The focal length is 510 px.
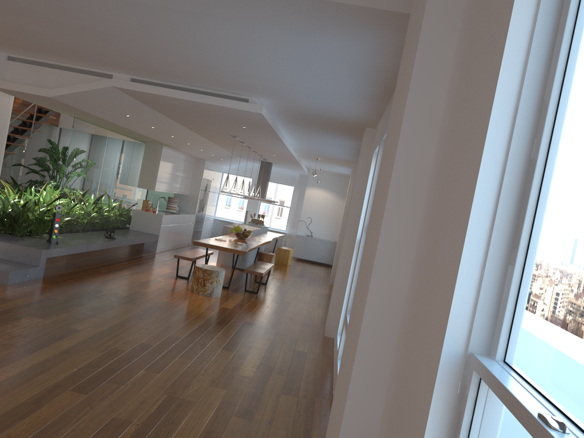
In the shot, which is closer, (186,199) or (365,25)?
(365,25)

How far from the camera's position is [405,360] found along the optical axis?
1496 millimetres

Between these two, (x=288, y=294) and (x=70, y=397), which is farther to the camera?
(x=288, y=294)

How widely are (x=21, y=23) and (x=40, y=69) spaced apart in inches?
65.7

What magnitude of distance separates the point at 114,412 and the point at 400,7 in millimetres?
3015

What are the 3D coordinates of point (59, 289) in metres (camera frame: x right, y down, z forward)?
(-2.86, 0.86, 6.21)

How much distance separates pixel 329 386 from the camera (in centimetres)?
464

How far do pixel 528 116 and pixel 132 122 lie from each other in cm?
753

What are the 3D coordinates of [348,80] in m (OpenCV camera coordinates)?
(0.48, -1.18, 4.30)

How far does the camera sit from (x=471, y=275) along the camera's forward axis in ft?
3.61

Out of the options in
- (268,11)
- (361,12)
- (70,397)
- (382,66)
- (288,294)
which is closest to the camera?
(361,12)

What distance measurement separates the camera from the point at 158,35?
4066mm

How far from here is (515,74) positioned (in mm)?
1088

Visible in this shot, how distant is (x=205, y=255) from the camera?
8349 mm

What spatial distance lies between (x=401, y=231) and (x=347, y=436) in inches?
28.8

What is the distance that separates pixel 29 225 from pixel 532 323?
7.57 metres

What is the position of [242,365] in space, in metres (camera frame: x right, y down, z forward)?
(-0.47, 1.38, 4.75)

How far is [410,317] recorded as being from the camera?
156 cm

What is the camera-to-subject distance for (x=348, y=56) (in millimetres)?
3667

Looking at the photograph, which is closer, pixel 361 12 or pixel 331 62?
pixel 361 12

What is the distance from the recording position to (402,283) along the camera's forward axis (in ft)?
5.65

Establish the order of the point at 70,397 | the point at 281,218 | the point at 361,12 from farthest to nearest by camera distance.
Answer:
1. the point at 281,218
2. the point at 70,397
3. the point at 361,12

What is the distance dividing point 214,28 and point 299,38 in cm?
63
